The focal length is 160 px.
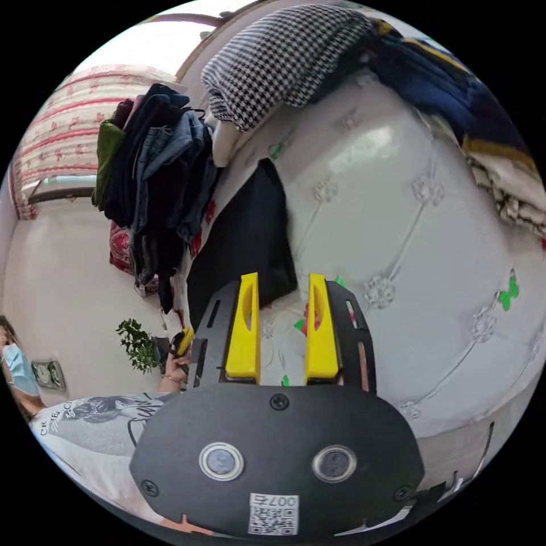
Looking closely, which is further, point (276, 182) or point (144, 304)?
point (144, 304)

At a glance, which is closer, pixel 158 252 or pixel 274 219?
pixel 274 219

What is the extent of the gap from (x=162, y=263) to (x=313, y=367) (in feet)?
2.50

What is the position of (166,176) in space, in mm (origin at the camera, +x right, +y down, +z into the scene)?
(-247, -237, 274)

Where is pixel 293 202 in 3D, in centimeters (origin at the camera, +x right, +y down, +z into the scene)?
(2.6, -10.1, 19.7)

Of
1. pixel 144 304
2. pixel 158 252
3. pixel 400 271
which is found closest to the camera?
pixel 400 271

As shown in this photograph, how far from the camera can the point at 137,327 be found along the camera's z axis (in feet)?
2.61

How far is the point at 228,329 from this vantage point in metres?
0.08

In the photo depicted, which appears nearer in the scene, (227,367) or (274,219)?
(227,367)

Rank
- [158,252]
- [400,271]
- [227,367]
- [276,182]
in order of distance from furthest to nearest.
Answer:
[158,252] → [276,182] → [400,271] → [227,367]

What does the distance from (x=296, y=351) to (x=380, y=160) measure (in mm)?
248

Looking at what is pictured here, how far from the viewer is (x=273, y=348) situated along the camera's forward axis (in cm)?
23.4

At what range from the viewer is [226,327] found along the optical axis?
0.08 m

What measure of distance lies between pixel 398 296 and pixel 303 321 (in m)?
0.11

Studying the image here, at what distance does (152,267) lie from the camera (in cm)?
56.7

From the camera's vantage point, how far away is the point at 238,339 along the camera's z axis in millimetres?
73

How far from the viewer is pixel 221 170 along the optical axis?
14.46 inches

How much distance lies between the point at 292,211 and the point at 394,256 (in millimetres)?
135

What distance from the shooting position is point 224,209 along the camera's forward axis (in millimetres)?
325

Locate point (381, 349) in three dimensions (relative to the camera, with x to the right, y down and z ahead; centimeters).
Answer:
(10.3, 6.7, 12.4)

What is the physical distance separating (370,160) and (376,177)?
0.87 inches

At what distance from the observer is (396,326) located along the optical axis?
0.380 ft

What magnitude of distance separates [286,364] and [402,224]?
223 mm
